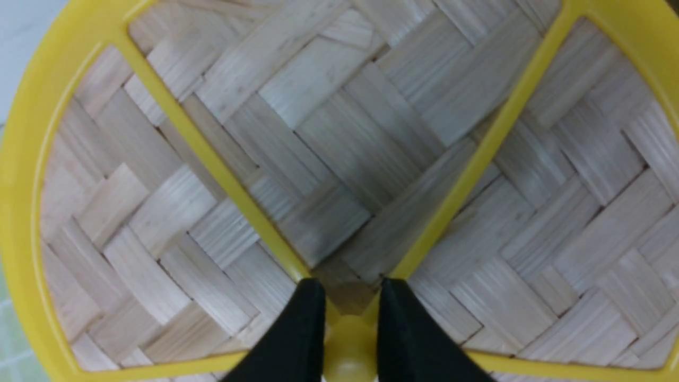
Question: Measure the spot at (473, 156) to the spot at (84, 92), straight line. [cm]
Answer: about 10.9 cm

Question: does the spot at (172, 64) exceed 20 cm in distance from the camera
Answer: no

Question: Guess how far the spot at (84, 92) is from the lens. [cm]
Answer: about 13.5 cm

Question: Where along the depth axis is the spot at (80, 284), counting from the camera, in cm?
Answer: about 14.1 cm

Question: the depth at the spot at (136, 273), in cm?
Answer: about 13.9 cm

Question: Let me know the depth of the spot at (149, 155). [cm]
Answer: about 13.5 cm

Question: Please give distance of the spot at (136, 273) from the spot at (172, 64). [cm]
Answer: about 6.0 cm

